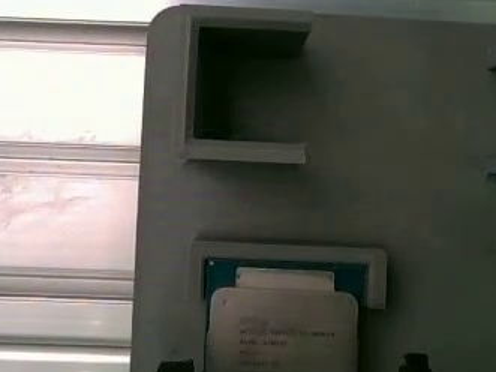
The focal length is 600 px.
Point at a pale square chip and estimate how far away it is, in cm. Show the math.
Location: (282, 344)
Opposite edges: (205, 352), (355, 360)
Size in pixels = √((355 − 205)² + (360 − 352)²) = 150 px
Actual size ≈ 4.3 cm
Distance from the camera = focal length × actual size ÷ size in pixels = 600 × 4.3 ÷ 150 = 17.2 cm
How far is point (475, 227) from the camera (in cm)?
18.7
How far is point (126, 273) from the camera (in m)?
0.190
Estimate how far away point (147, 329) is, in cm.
18.2
